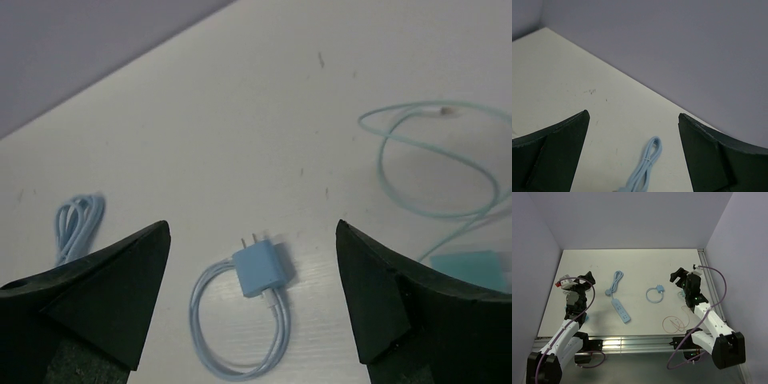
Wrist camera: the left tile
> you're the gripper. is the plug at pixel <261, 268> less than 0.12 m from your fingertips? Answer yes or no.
No.
